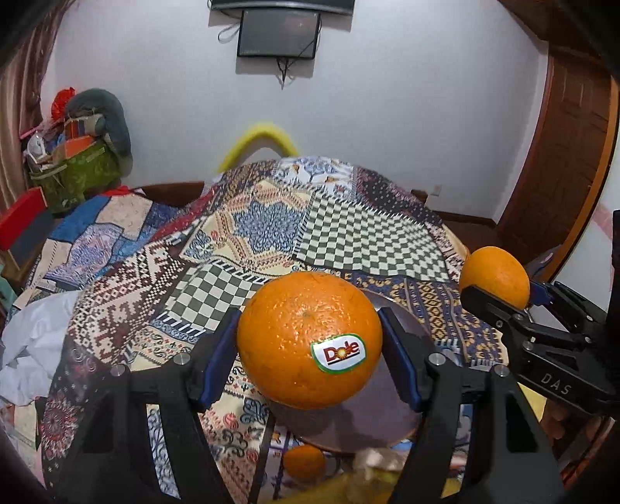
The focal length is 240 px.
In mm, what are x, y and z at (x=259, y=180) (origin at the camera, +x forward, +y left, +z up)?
(470, 104, 144)

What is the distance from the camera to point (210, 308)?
253 mm

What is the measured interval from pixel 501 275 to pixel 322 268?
25.6cm

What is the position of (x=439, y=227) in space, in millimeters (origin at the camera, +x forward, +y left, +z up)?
(524, -316, 55)

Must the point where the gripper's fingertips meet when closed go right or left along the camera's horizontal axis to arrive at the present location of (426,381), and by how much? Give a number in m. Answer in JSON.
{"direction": "right", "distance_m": 0.039}

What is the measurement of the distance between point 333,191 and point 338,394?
0.468 meters

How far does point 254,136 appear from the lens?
1.198 m

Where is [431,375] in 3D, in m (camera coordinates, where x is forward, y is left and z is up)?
(0.066, -0.042, -0.043)

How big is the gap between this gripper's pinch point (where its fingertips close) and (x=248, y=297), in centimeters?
17.1

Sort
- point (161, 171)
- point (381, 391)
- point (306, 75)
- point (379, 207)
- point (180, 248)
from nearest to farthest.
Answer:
1. point (381, 391)
2. point (180, 248)
3. point (379, 207)
4. point (306, 75)
5. point (161, 171)

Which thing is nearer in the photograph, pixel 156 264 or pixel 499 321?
pixel 499 321

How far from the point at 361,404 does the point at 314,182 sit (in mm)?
433

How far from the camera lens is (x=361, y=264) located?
0.363m

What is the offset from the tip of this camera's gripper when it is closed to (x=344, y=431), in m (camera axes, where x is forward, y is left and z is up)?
(0.035, -0.031, -0.127)

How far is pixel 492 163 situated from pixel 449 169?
475mm

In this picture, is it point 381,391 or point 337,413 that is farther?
point 381,391

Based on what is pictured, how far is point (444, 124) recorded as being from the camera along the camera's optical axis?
1.230m

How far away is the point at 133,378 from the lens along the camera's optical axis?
59 mm

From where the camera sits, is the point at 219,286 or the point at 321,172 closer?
the point at 219,286

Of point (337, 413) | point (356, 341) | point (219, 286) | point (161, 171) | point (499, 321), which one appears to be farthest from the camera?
point (161, 171)

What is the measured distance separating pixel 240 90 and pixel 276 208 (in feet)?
3.348

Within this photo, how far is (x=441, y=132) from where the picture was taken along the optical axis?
126.5 centimetres

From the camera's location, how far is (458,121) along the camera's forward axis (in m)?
1.206

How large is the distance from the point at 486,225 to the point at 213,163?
7.756ft

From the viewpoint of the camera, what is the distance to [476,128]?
1.233 m

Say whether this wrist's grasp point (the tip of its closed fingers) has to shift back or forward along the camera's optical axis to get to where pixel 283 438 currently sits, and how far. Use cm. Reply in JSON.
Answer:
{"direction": "forward", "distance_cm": 2.6}

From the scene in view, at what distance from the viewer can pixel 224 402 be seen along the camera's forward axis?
0.174 meters
